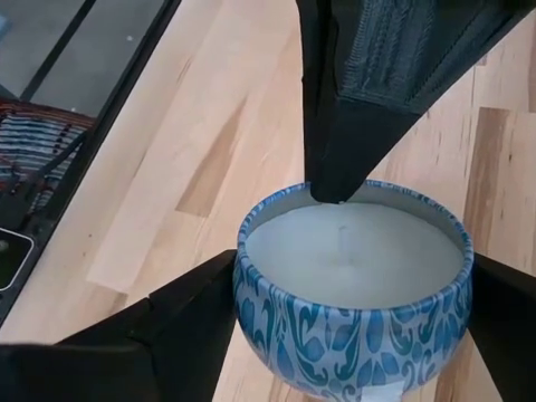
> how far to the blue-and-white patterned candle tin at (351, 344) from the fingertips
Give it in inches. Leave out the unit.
1.5
